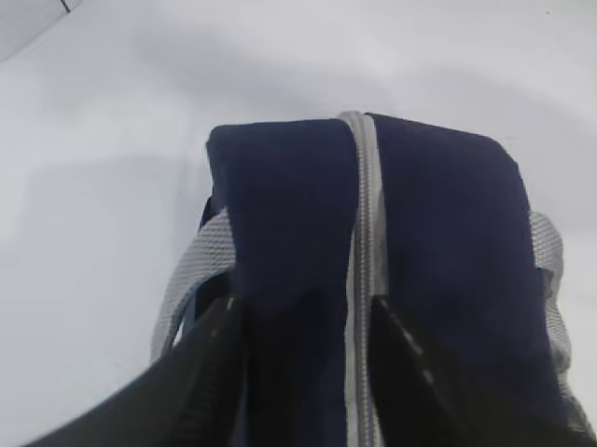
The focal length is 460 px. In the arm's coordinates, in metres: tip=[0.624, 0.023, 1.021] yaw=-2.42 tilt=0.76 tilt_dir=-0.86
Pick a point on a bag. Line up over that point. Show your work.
Bag: pixel (380, 351)
Spot straight below the gripper: (298, 379)
Gap right in the image ≈ 0.016 m
Gap up in the image ≈ -0.003 m
Image right, in the arm's axes = (cos(yaw), sin(yaw)) = (cos(-2.42), sin(-2.42)) = (-0.751, -0.661)
Image up, in the arm's axes = (-sin(yaw), cos(yaw)) = (0.661, -0.751)
Move = gap right × image right + gap up × image up = 0.016 × (-0.751, -0.661) + (-0.003) × (0.661, -0.751) = (-0.014, -0.008) m
Target = tip + move = (0.624, 0.023) + (-0.014, -0.008) = (0.610, 0.015) m
Length of the move = √((-0.014)² + (-0.008)²) = 0.016 m
Lined up before moving (within 0.02 m)? 0.016 < 0.02, so yes
